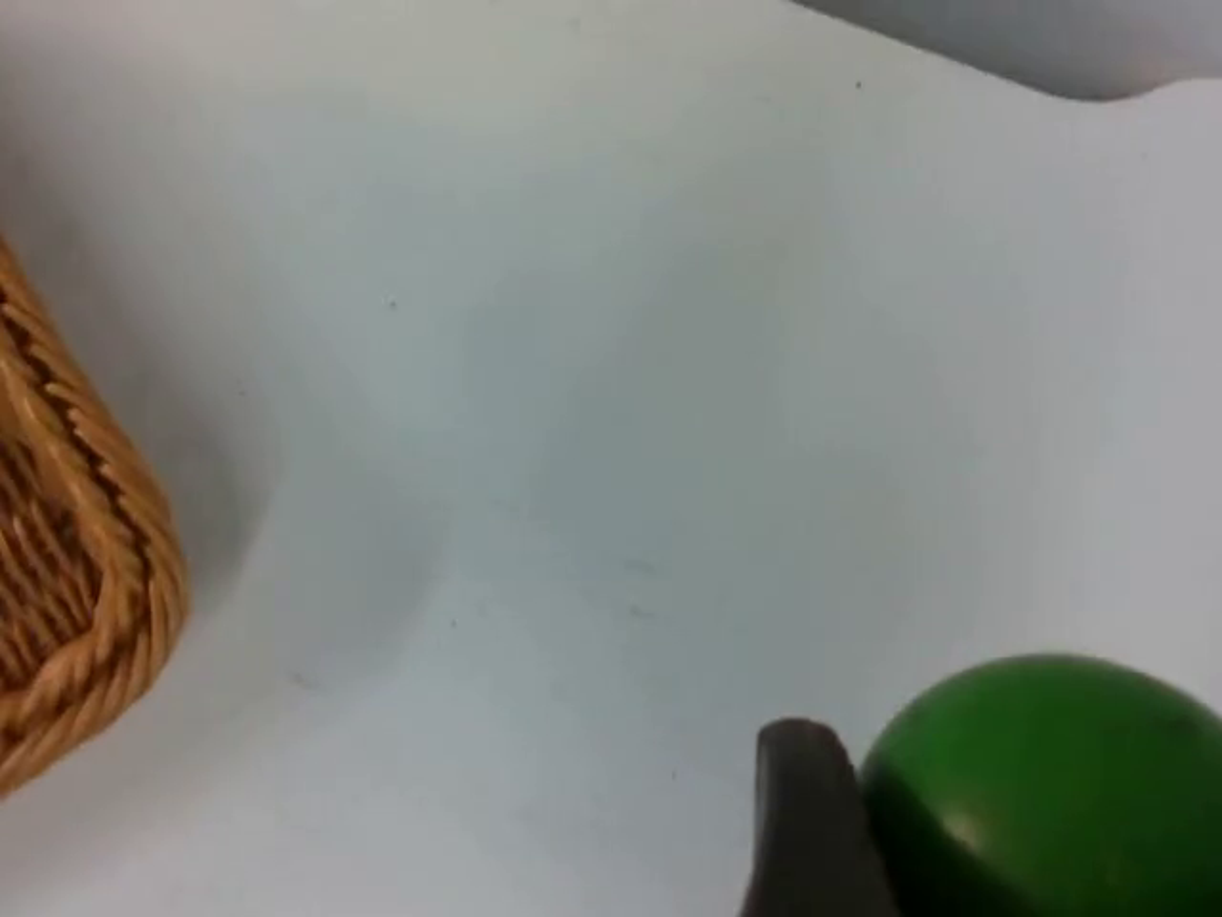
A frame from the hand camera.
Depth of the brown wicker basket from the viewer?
264 mm

